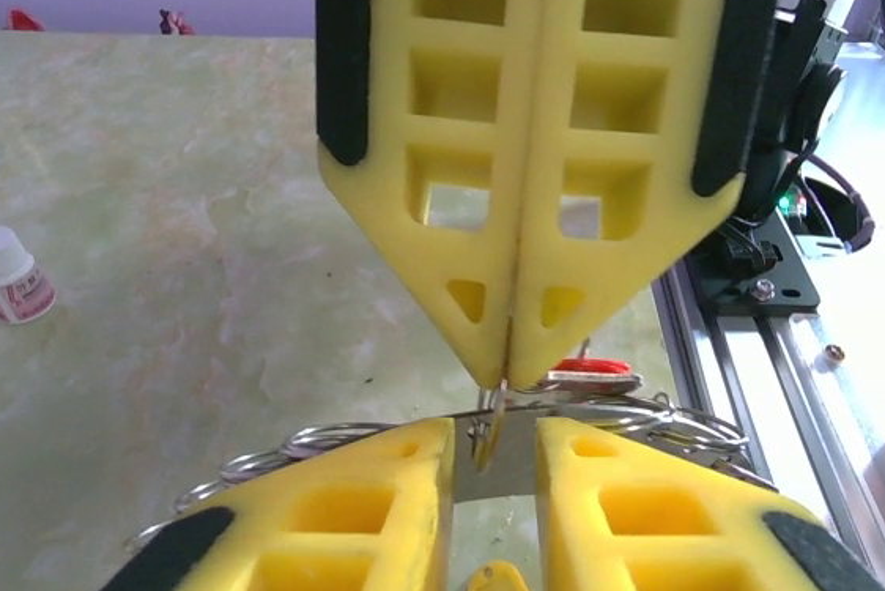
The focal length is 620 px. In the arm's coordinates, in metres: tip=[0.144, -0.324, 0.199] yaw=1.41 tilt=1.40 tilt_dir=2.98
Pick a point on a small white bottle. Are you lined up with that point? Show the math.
Small white bottle: at (19, 293)
Where the gripper would land if lowered straight down: (493, 408)
Error right in the image ≈ -0.261 m
Error up in the image ≈ 0.175 m
Image right, in the arm's axes = (cos(yaw), sin(yaw)) = (cos(1.41), sin(1.41)) = (0.160, 0.987)
Image up, in the arm's axes = (-sin(yaw), cos(yaw)) = (-0.987, 0.160)
Move = error right × image right + error up × image up = -0.261 × (0.160, 0.987) + 0.175 × (-0.987, 0.160) = (-0.214, -0.230) m
New position = tip + move = (0.144, -0.324) + (-0.214, -0.230) = (-0.070, -0.554) m
Distance to move = √((-0.214)² + (-0.230)²) = 0.314 m
Lined up (within 0.02 m)? 0.314 ≥ 0.02, so no
